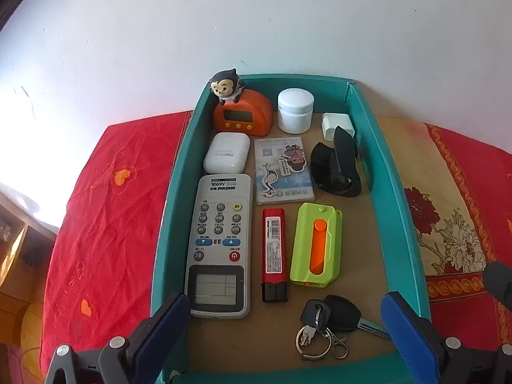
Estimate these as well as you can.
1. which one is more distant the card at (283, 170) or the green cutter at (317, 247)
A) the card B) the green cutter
A
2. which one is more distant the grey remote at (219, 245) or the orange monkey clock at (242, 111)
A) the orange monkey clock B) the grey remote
A
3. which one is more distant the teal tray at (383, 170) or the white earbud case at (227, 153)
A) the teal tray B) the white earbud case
B
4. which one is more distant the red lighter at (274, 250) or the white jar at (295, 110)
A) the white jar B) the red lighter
A
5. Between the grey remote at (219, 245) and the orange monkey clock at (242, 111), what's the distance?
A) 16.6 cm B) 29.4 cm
A
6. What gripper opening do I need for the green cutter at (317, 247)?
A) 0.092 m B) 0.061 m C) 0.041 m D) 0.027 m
C
